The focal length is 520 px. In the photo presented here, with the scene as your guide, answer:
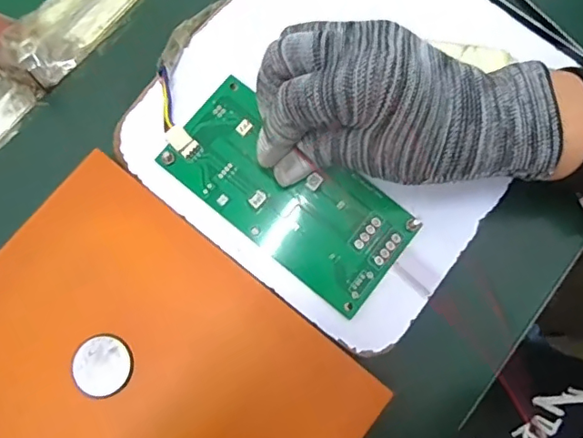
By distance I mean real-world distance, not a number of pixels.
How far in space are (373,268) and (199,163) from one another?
109 millimetres

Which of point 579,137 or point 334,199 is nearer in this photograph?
point 579,137

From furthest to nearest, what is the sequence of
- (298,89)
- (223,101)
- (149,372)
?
(223,101)
(149,372)
(298,89)

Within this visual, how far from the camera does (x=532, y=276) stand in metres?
0.31

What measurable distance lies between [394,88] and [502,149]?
62mm

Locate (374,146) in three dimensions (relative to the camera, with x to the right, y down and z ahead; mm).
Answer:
(37, -34, 237)

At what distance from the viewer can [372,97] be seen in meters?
0.22

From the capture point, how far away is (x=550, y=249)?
0.30 metres

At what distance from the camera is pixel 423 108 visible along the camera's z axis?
220mm

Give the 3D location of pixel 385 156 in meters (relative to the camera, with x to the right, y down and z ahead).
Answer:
(0.042, -0.029, 0.238)

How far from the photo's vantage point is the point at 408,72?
0.21 m

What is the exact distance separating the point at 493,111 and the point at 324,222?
0.10m

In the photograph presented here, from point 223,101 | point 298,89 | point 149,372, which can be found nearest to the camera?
point 298,89

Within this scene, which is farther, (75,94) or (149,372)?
(75,94)

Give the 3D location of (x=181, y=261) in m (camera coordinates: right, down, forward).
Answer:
(-0.058, 0.022, 0.277)

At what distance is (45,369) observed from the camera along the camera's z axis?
25.7 cm

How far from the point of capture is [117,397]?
0.26 meters

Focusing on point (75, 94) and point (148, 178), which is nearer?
point (148, 178)

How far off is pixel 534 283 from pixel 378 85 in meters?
0.17

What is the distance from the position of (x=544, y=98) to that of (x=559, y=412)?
0.460 ft

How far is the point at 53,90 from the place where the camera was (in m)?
0.31

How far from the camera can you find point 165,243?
0.28 meters

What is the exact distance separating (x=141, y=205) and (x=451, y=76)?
0.17 m
